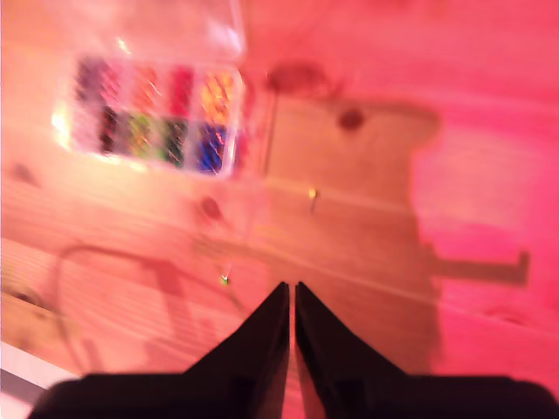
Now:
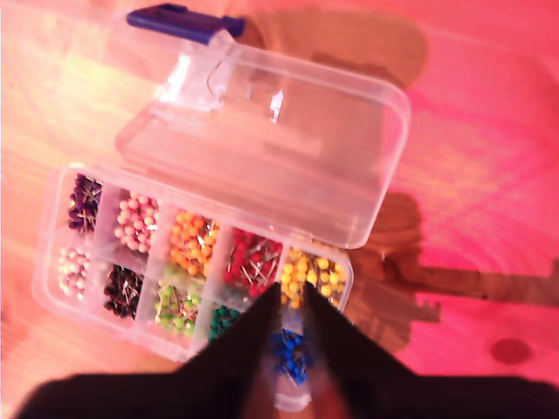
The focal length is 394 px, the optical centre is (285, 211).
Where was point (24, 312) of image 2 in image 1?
[50, 176]
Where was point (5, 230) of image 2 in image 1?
[36, 119]
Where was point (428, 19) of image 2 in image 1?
out of view
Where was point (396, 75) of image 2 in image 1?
out of view
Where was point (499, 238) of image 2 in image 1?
[332, 41]
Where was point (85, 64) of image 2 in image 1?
out of view
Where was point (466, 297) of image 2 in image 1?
[320, 87]
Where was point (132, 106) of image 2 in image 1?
[107, 13]
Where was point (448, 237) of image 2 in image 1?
[303, 49]
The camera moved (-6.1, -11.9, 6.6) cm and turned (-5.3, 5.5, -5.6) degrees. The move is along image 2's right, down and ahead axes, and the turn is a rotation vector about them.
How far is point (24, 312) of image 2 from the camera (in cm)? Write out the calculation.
Match in image 1: (50, 176)
Lens distortion: small
Corrected for the turn = (50, 176) rotated by (5.3, -5.5, 5.6) degrees = (-2, 109)
Parallax in y = 109 − 312 = -203 px
Pixels from centre = 109 − 211 = -102 px
Depth = (focal length × move down − pixels from centre × move ahead) / parallax = (394 × (-11.9) − (-102) × 6.6) / (-203) = (-4688.6 − (-673.2)) / (-203) = -4015.4 / (-203) = 19.8 cm
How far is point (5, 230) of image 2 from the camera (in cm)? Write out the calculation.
Match in image 1: (36, 119)
Lens distortion: small
Corrected for the turn = (36, 119) rotated by (5.3, -5.5, 5.6) degrees = (-16, 43)
Parallax in y = 43 − 230 = -187 px
Pixels from centre = 43 − 211 = -168 px
Depth = (focal length × move down − pixels from centre × move ahead) / parallax = (394 × (-11.9) − (-168) × 6.6) / (-187) = (-4688.6 − (-1108.8)) / (-187) = -3579.8 / (-187) = 19.1 cm
